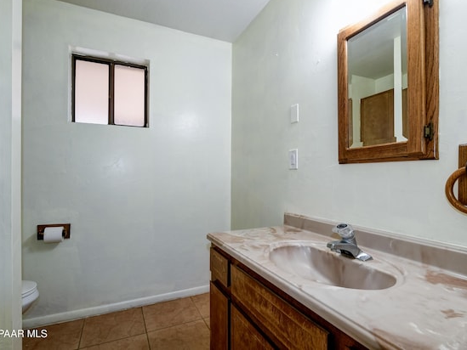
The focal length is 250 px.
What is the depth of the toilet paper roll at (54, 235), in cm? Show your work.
Edges: (43, 236), (63, 236)
Real span ≈ 15.2 cm
Span in pixels = 63 - 43 = 20 px
Distance = focal length * real span / span in pixels = 250 * 15.2 / 20 = 190.0 cm
